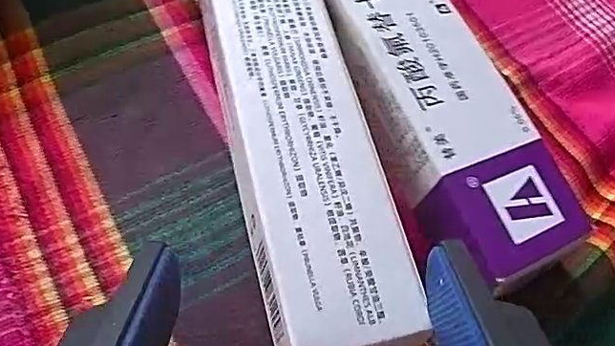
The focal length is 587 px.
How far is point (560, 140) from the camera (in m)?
0.180
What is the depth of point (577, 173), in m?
0.174
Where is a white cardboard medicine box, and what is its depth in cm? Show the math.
Location: (312, 137)
Edges: (233, 163), (370, 131)
Size in the image = sqrt((370 - 233)**2 + (163 - 131)**2) = 141 px
Actual size ~ 3.4 cm
Depth = focal length * actual size / size in the image = 587 * 3.4 / 141 = 14.2 cm
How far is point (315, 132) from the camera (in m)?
0.139
